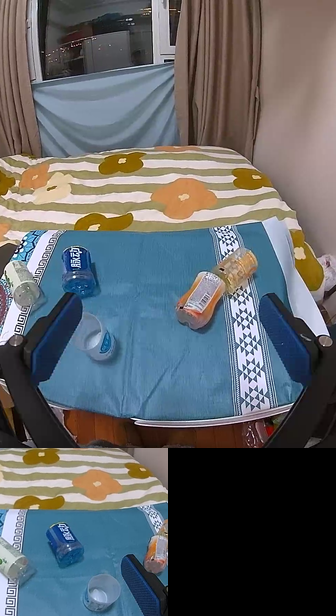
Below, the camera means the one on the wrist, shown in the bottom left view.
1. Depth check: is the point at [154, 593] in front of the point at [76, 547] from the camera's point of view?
Yes
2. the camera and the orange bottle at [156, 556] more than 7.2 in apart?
Yes
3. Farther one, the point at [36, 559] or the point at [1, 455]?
The point at [1, 455]
